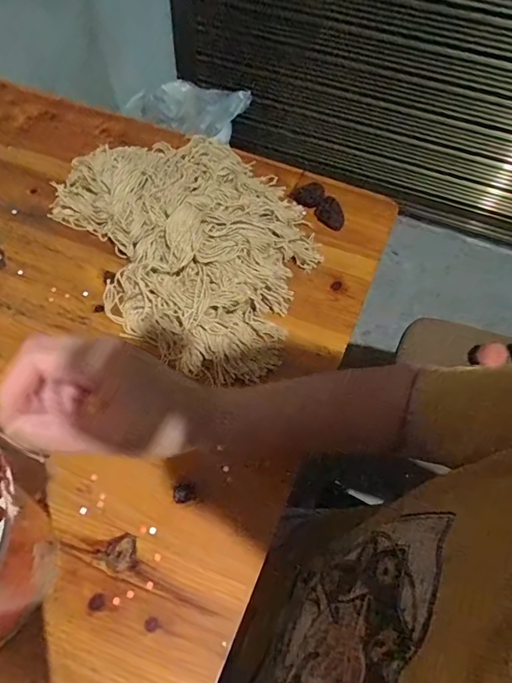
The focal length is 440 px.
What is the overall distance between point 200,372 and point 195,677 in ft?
0.815

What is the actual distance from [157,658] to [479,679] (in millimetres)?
237

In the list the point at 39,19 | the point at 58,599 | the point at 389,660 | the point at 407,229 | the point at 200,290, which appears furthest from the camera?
the point at 407,229

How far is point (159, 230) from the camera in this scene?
484 mm

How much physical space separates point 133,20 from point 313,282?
105.6 cm

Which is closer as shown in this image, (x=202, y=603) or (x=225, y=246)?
(x=202, y=603)

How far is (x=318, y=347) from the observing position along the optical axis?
0.477 metres

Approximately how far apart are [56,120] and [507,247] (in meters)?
1.345

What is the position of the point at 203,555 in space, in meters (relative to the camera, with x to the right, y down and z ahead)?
(-0.044, 0.177, 0.363)

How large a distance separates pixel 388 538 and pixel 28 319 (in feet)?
1.356

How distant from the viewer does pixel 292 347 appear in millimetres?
470

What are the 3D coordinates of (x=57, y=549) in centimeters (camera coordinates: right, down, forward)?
(-16.3, 17.0, 35.9)

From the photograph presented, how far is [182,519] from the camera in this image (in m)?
0.378

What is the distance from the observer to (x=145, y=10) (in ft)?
3.780

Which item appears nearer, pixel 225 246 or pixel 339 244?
pixel 225 246

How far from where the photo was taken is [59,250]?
53.2 centimetres

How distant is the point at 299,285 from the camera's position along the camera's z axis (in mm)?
518

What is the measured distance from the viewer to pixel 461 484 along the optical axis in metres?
0.282

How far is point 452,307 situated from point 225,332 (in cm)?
123.6

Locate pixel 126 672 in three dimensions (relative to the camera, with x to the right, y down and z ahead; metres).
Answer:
(-0.095, 0.242, 0.321)

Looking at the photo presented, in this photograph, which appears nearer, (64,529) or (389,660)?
(389,660)

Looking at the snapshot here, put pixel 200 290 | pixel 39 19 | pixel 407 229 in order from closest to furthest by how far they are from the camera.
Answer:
pixel 200 290 → pixel 39 19 → pixel 407 229

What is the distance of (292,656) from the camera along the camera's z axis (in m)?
0.333
